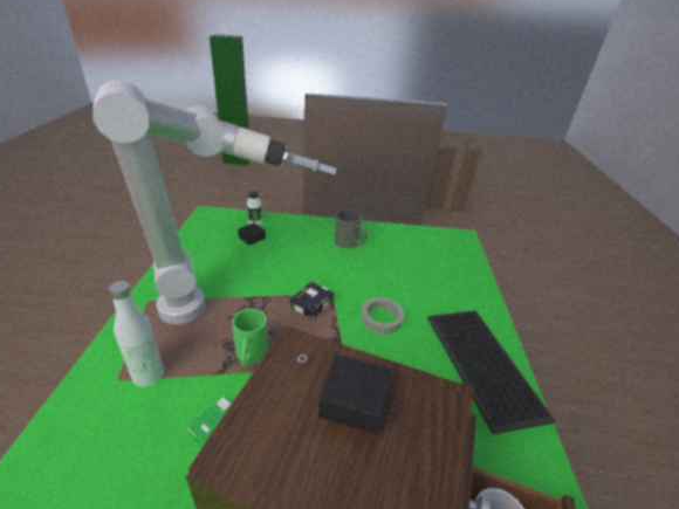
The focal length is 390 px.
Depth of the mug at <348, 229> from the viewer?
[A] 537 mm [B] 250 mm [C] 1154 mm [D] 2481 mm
C
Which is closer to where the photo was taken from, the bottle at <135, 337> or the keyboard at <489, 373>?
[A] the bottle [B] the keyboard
A
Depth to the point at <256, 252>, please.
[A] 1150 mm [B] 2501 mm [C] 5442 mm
A
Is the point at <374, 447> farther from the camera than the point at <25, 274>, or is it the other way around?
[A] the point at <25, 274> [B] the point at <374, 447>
A
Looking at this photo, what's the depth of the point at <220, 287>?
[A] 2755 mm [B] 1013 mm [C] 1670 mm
B
